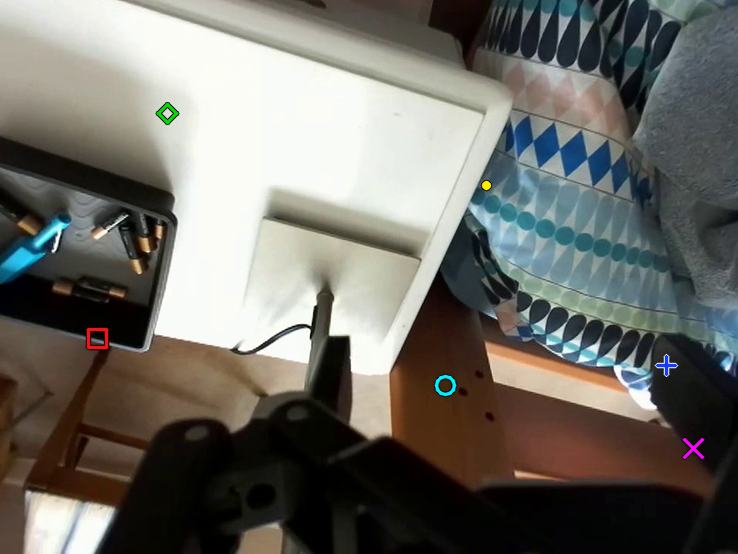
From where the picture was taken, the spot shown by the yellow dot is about 54.2 cm away.
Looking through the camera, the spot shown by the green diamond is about 46.5 cm away.
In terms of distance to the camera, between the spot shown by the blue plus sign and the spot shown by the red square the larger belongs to the spot shown by the red square.
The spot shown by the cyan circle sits 63.4 cm from the camera.
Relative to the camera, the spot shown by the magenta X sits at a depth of 13.5 cm.
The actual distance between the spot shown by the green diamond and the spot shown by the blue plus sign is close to 42.9 cm.
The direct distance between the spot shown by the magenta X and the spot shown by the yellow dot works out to 42.9 cm.
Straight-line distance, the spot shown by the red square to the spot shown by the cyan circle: 36.2 cm.
